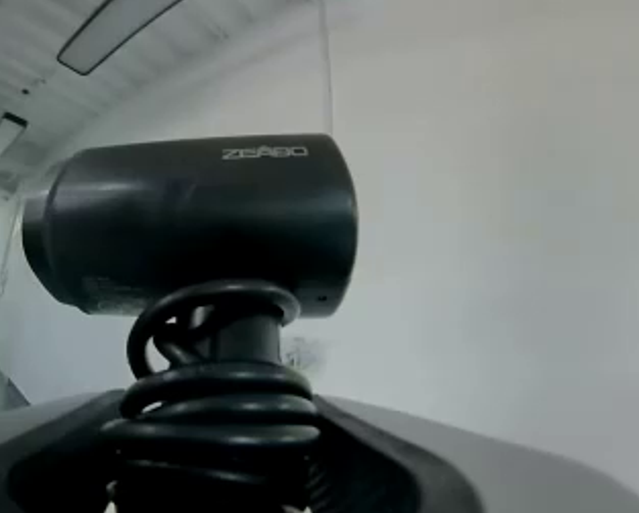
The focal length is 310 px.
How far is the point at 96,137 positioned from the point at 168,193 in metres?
2.602

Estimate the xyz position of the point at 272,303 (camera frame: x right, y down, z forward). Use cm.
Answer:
(-1.5, 1.6, 10.3)

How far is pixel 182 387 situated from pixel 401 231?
0.874 meters

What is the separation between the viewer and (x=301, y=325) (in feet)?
3.136

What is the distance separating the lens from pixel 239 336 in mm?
96

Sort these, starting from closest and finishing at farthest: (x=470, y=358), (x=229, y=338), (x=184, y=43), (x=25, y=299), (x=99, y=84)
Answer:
(x=229, y=338), (x=470, y=358), (x=184, y=43), (x=99, y=84), (x=25, y=299)

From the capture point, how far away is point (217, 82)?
138.0 centimetres

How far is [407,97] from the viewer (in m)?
0.972

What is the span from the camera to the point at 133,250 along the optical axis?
0.296ft

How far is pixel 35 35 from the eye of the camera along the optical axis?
3.554 ft

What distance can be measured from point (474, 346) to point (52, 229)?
876 mm

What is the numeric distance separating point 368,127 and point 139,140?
1.395 meters

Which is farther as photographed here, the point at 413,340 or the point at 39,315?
the point at 39,315

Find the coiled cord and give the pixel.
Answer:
(217, 397)

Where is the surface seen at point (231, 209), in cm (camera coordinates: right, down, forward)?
(-2.9, -1.6, 9.9)

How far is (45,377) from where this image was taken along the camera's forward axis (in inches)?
60.28

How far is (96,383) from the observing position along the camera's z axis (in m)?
1.282

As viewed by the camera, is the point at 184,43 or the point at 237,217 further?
the point at 184,43
